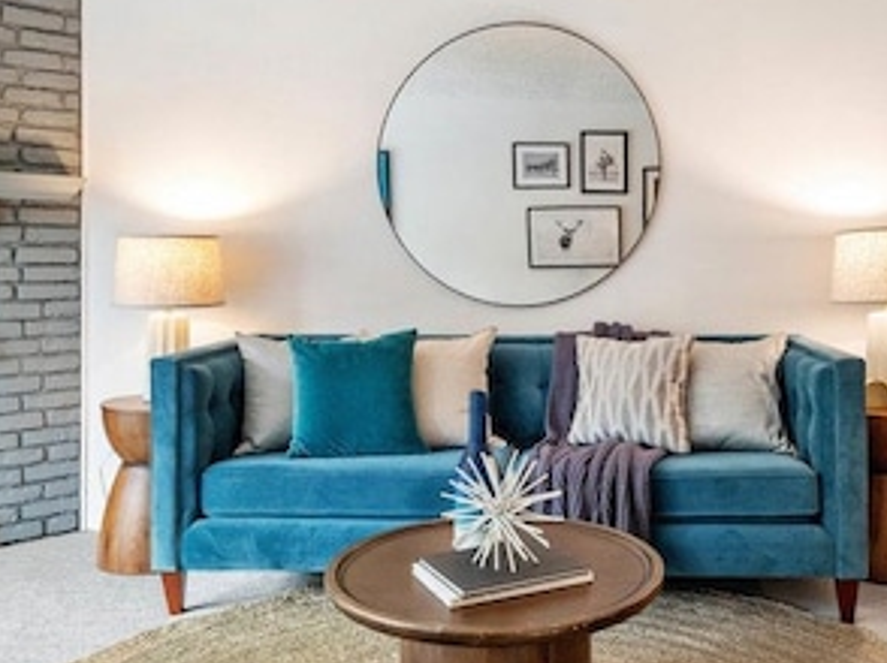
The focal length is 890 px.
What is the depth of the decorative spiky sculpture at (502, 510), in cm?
193.9
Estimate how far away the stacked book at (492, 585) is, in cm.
187.0
